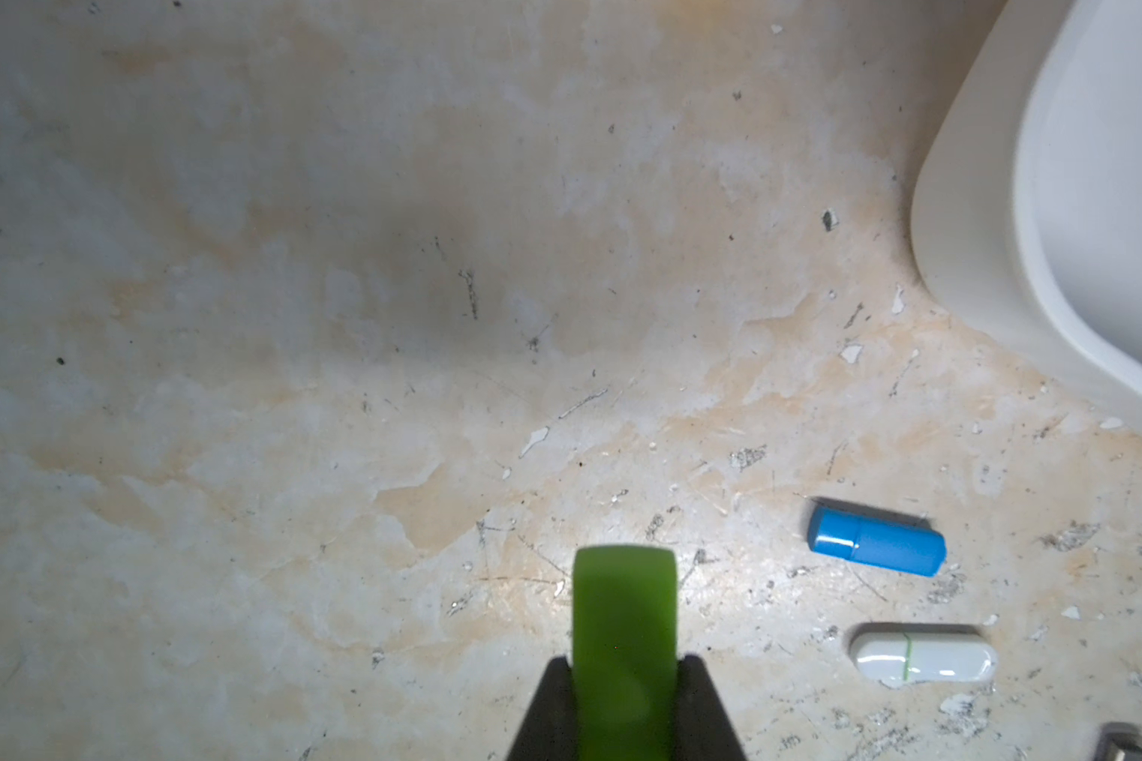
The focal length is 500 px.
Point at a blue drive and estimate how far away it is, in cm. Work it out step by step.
Position in the image: (853, 537)
Opposite edges: (810, 527), (944, 558)
Apparent size = √((944 - 810)² + (558 - 527)²) = 138 px
Actual size ≈ 5.3 cm
Distance from the camera = focal length × actual size / apparent size = 500 × 5.3 / 138 = 19.2 cm
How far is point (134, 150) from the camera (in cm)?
16.9
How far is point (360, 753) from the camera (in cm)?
20.4
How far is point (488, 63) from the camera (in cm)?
17.0
